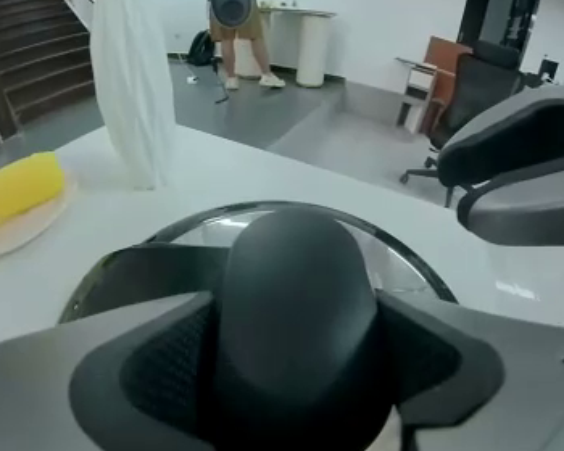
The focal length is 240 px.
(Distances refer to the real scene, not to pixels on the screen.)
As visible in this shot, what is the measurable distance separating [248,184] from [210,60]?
3.378m

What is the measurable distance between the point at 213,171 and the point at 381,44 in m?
2.620

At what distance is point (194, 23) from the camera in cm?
249.2

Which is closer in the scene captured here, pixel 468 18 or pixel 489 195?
pixel 489 195

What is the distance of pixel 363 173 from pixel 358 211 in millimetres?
1459

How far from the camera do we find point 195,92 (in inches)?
76.13

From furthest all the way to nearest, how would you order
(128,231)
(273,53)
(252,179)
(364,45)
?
1. (273,53)
2. (364,45)
3. (252,179)
4. (128,231)

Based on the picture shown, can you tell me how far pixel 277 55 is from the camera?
7.924 ft

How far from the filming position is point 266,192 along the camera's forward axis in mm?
271

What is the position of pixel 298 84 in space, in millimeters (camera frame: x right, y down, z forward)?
(172, -1442, 2219)

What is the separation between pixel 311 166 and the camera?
1.037 feet

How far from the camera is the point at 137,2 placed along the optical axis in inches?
4.96

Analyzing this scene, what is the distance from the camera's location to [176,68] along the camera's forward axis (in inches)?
98.83

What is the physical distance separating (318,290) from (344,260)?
19 millimetres

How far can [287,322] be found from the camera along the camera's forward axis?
8.9 centimetres

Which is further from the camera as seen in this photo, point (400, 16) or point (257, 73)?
point (257, 73)

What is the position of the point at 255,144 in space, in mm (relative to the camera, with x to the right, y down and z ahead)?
(-155, -459, 1324)

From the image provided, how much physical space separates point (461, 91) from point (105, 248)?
1.876 metres

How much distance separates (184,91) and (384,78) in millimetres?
2062

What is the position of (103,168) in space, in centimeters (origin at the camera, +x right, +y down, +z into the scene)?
(-23.5, -6.5, 27.5)

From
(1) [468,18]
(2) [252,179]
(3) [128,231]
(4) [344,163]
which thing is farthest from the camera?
(1) [468,18]

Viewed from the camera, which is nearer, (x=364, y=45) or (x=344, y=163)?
(x=344, y=163)

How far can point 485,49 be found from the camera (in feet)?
3.473
